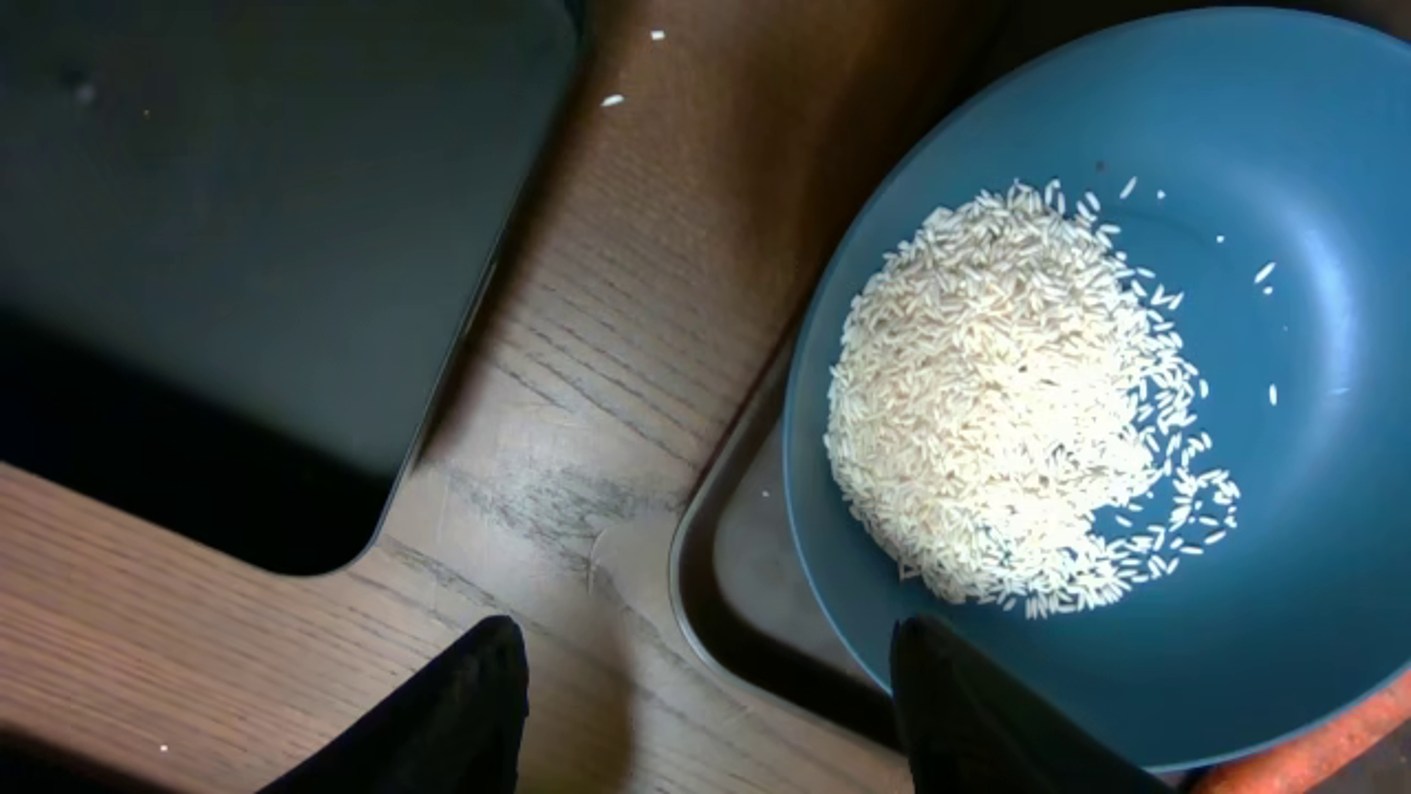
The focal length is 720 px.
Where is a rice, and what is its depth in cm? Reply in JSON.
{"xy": [1006, 362], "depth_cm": 21.6}
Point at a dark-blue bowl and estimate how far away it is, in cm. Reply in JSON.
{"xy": [1237, 106], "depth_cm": 18.7}
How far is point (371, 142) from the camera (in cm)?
20.8
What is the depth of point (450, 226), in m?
0.21
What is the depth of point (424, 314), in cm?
22.0
